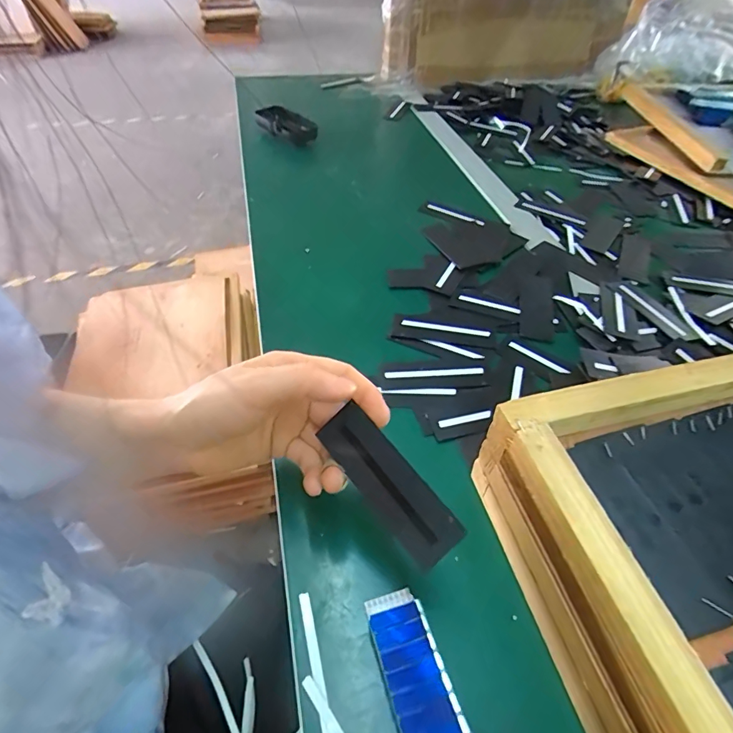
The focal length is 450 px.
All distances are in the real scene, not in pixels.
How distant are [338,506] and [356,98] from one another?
0.899 meters

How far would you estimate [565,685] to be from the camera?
229 millimetres

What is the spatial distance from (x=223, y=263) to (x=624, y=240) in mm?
1257

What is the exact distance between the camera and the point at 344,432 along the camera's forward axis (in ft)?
0.833

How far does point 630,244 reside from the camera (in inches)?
21.31

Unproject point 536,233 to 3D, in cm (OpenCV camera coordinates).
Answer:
(20.3, -15.8, 53.9)

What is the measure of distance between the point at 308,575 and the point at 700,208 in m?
0.677

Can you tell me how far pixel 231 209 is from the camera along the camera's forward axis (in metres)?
2.119

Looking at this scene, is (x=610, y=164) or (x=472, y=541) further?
(x=610, y=164)

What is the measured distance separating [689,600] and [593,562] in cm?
4.5

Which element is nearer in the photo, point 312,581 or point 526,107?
point 312,581

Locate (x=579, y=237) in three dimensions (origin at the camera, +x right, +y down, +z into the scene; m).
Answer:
(0.255, -0.154, 0.541)

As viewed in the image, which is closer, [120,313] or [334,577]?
[334,577]

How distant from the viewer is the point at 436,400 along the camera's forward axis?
0.358 metres

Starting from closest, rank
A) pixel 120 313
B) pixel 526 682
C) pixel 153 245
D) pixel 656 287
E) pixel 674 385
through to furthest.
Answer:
1. pixel 526 682
2. pixel 674 385
3. pixel 656 287
4. pixel 120 313
5. pixel 153 245

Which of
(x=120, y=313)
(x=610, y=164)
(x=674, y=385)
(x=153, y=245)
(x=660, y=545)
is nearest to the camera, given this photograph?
(x=660, y=545)

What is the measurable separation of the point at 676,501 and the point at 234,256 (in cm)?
149.3

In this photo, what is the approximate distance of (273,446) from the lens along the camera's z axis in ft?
0.925

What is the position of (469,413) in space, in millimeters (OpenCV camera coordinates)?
(78, 36, 344)

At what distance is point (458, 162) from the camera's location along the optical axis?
2.228 ft

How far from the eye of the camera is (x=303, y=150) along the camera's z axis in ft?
2.381

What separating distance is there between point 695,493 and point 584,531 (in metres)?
0.073

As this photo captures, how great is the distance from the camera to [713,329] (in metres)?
0.411
